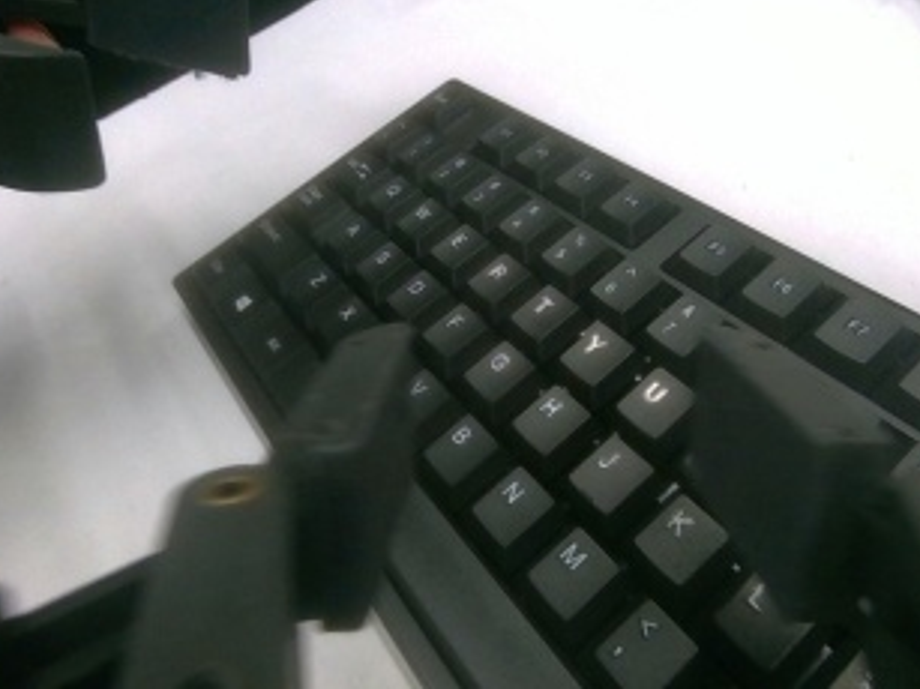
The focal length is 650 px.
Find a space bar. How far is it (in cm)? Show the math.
Location: (483, 636)
Opposite edges: (433, 638), (498, 585)
Span in the image = sqrt((498 - 433)^2 + (638 - 585)^2) = 84 px
Actual span ≈ 1.6 cm
Distance = focal length * actual span / span in the image = 650 * 1.6 / 84 = 12.4 cm
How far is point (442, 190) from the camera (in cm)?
20.5
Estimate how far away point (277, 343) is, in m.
0.185
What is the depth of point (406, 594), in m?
0.134
